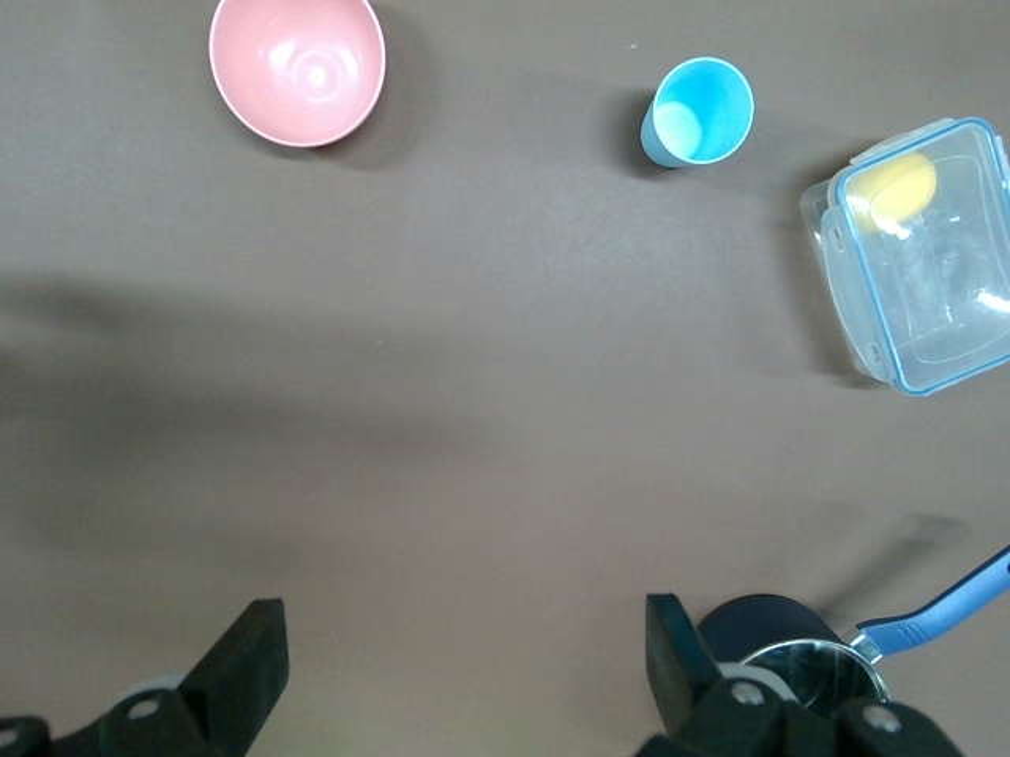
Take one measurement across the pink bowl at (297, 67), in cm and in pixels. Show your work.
Actual size ≈ 13.2 cm
Edge pixels: (213, 74), (384, 74)
Apparent size = 384 - 213 = 171 px
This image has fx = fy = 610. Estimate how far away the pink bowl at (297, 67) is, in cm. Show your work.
Distance from the camera = focal length · actual size / apparent size = 610 · 13.2 / 171 = 47.1 cm
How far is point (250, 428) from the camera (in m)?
0.570
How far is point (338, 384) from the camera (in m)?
0.564
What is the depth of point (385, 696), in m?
0.625
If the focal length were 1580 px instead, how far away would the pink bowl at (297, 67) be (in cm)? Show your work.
Distance from the camera = focal length · actual size / apparent size = 1580 · 13.2 / 171 = 122.0 cm
